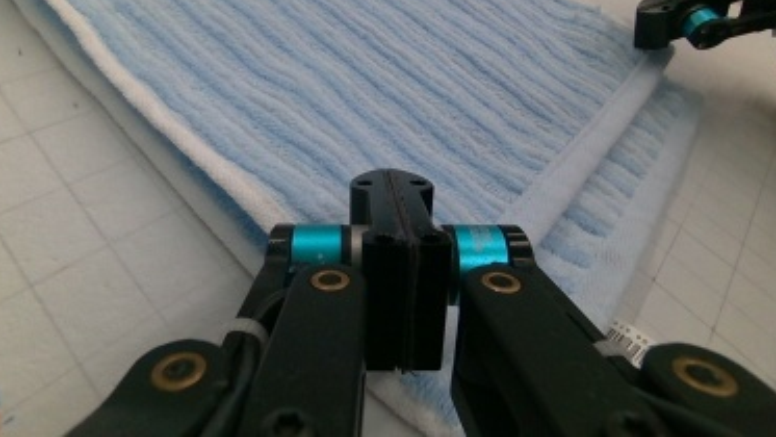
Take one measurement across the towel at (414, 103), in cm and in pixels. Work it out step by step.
Physical size ≈ 28.6 cm
Opposite edges: (24, 9), (679, 167)
Size in the image = √((679 - 24)² + (167 - 9)²) = 674 px
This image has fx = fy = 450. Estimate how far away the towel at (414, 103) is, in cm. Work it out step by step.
Distance = focal length × physical size / size in the image = 450 × 28.6 / 674 = 19.1 cm
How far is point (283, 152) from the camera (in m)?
0.156
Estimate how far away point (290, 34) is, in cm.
19.8
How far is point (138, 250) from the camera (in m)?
0.122
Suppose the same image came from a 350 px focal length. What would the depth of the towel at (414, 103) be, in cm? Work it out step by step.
Distance = focal length × physical size / size in the image = 350 × 28.6 / 674 = 14.9 cm
